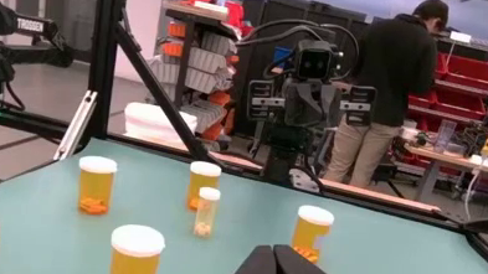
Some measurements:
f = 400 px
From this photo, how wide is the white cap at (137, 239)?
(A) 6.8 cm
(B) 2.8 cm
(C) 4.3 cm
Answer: C
